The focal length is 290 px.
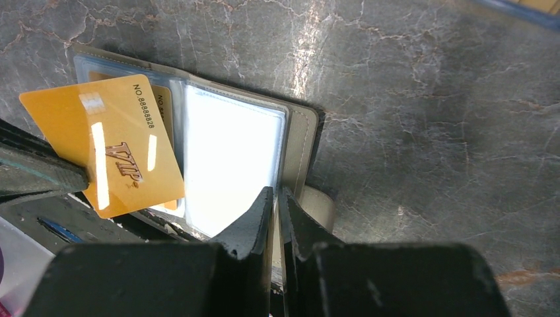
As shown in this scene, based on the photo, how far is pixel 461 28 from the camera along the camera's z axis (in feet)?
0.322

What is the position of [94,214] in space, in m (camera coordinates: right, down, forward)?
(-0.173, 0.051, 0.267)

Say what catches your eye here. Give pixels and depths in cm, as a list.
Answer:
- gold card [104,153]: 15.2 cm

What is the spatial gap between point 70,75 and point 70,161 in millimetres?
92

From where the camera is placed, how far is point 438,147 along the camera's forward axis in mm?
116

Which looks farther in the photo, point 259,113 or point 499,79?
point 259,113

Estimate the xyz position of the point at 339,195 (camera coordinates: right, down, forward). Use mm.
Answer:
(31, 18, 144)

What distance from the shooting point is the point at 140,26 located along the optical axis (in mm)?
159

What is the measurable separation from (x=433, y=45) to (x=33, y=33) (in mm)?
259

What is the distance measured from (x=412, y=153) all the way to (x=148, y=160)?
0.453ft

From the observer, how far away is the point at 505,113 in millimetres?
102

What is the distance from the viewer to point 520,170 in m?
0.106

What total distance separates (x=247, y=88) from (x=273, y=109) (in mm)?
21

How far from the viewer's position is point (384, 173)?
0.426 ft

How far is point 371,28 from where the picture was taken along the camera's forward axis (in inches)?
4.34

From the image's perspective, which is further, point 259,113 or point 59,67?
point 59,67

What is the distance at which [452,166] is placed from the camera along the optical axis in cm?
11.6
